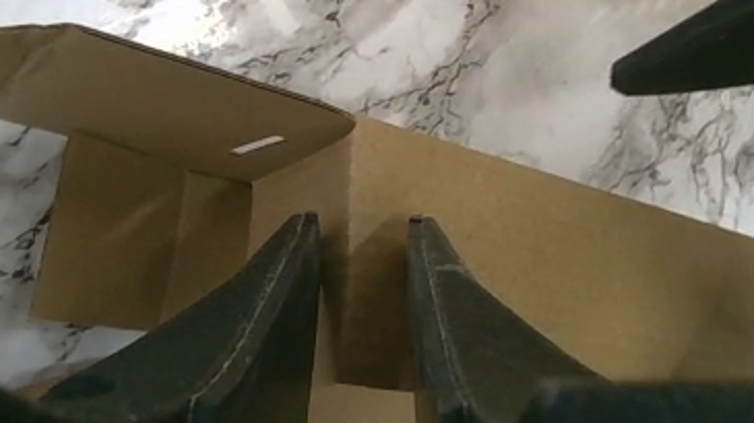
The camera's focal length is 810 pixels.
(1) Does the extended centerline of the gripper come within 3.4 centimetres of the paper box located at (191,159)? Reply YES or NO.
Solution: NO.
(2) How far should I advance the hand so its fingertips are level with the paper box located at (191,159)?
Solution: Along the tool axis, the paper box located at (191,159) sits beyond the tool tip by 1.6 inches.
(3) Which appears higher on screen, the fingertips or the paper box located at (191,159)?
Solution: The paper box located at (191,159) is higher in the picture.
